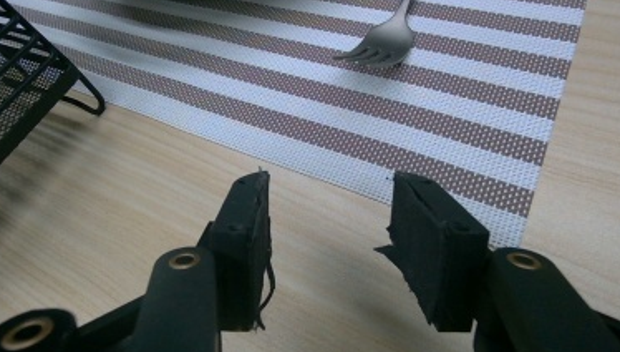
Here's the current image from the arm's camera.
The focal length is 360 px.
Question: From where this photo was taken, how far away is the spot at pixel column 400, row 110?
Answer: approx. 15.8 centimeters

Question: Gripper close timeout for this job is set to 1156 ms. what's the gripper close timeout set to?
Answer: 1156 ms

Question: From where this photo was taken, how far away is the fork at column 388, row 40?
Answer: approx. 17.6 centimeters

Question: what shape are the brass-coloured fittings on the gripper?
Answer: round, ring-shaped

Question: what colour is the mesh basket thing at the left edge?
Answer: black

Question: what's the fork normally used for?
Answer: eating food

